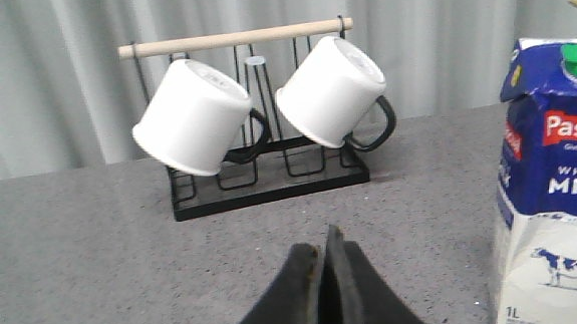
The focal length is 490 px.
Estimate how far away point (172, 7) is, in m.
0.65
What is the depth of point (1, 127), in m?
0.64
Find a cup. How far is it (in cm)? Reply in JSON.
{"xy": [197, 110], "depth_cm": 45.5}
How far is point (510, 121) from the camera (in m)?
0.31
